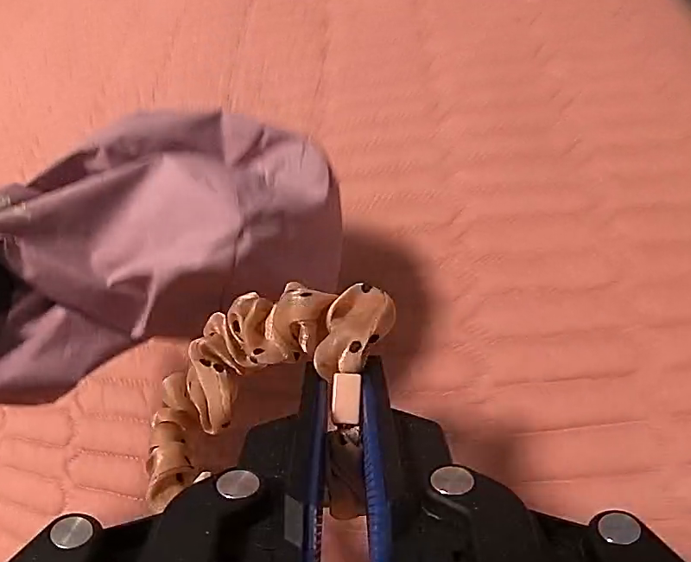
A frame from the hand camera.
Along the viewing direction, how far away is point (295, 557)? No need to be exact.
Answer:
0.07 m
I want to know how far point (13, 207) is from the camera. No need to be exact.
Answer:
0.13 m
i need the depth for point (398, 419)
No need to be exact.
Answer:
0.10 m
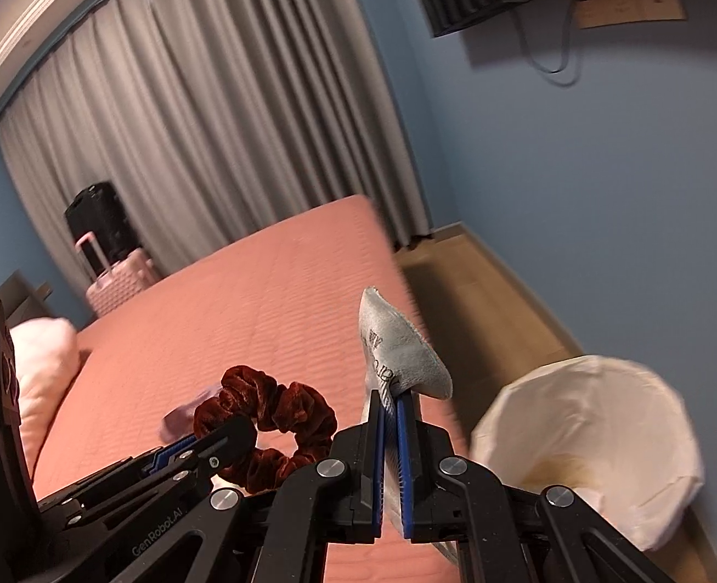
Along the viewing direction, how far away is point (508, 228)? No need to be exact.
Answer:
1.18 m
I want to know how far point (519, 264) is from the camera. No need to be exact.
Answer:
1.18 m
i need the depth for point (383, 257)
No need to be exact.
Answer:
0.77 m
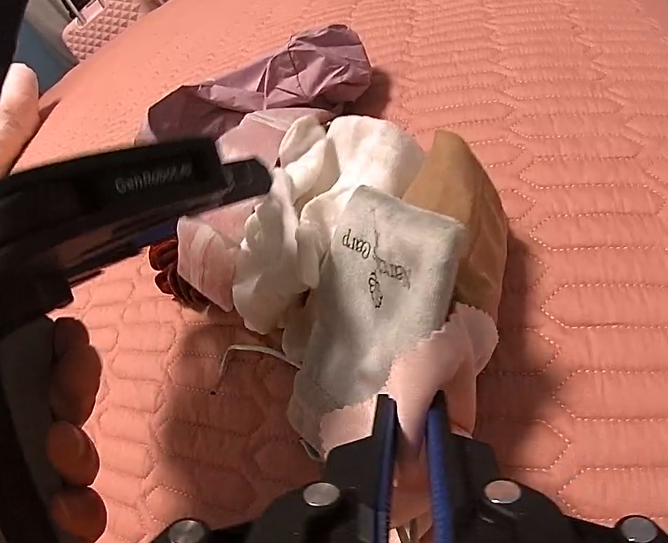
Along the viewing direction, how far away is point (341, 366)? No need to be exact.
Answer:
0.14 m
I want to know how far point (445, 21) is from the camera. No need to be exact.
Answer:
0.32 m
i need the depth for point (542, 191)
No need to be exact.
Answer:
0.19 m
